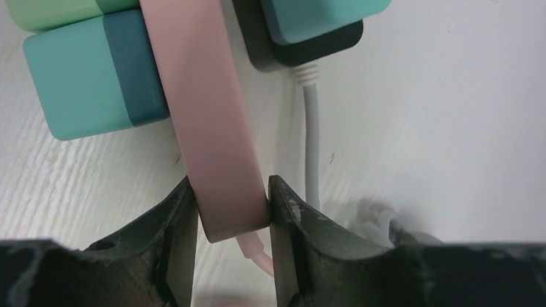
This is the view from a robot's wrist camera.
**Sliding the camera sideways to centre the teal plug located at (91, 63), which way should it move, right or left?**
left

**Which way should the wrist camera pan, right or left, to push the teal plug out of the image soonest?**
right

